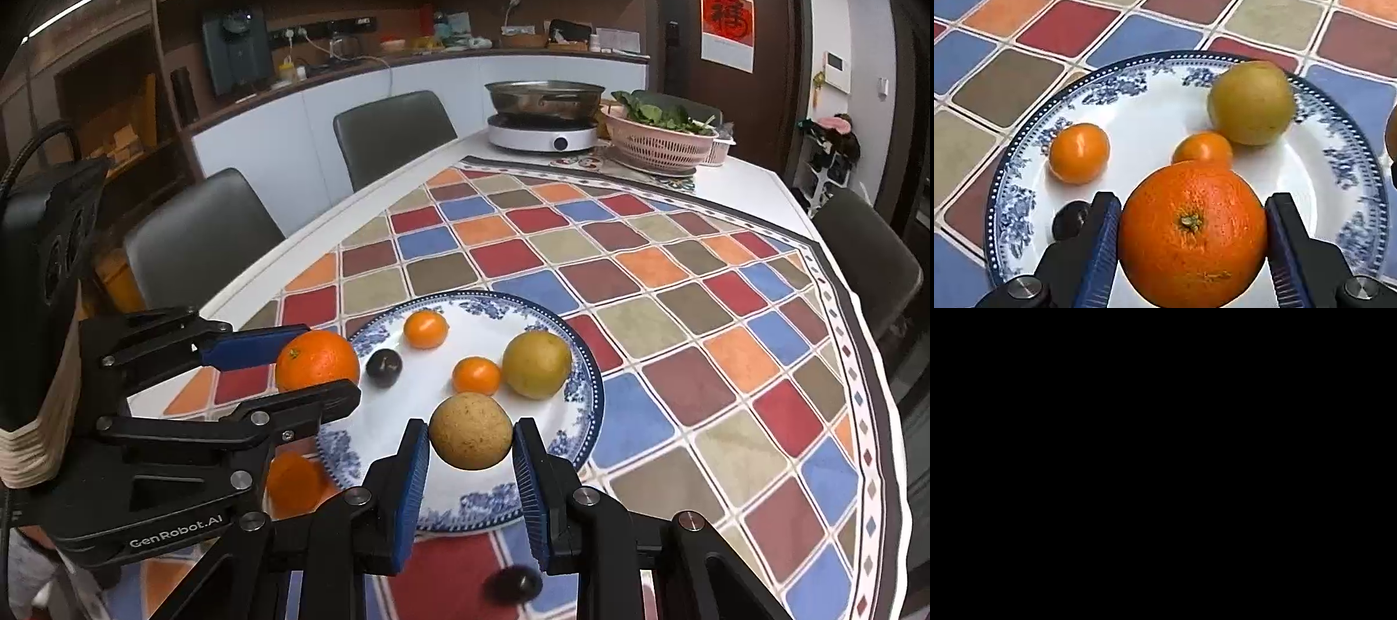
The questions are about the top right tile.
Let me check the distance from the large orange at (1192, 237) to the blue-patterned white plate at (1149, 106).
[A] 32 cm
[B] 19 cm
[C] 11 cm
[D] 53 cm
[B] 19 cm
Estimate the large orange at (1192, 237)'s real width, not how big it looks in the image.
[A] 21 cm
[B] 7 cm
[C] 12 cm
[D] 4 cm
[D] 4 cm
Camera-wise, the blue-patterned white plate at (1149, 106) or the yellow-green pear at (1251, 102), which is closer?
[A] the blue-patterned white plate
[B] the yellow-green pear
[B] the yellow-green pear
